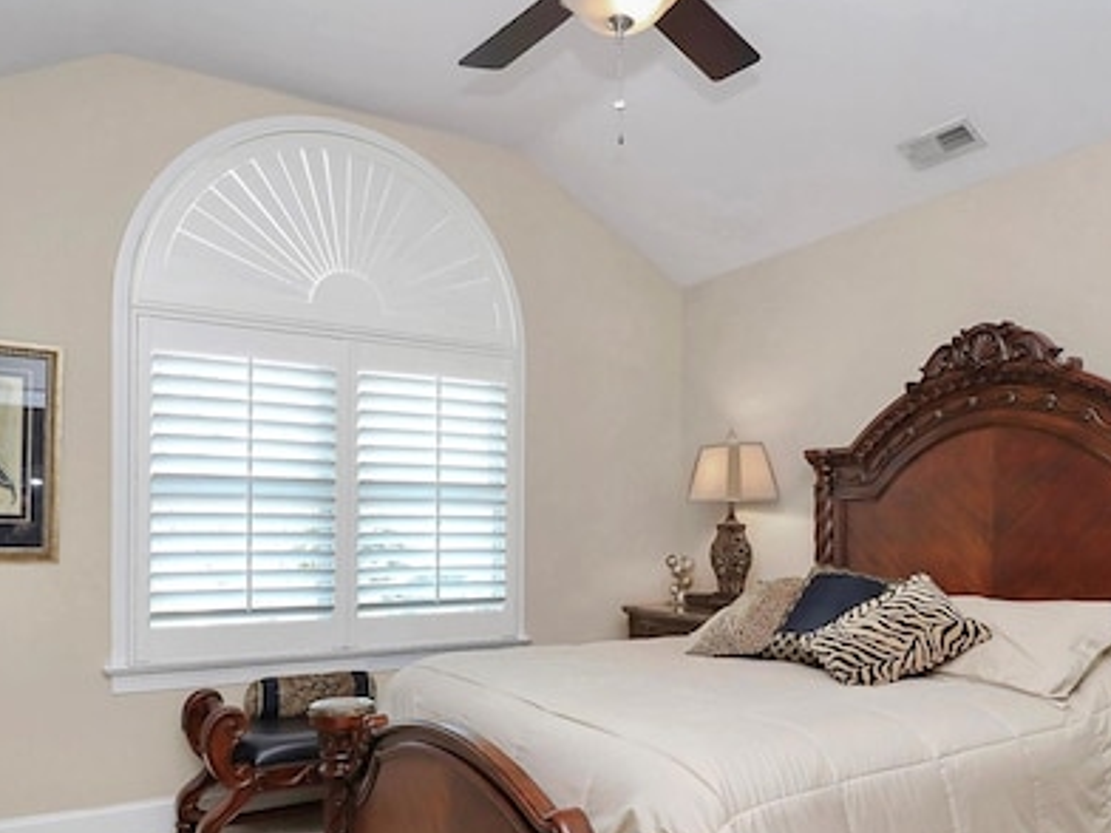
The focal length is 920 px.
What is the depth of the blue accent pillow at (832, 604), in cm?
305.5
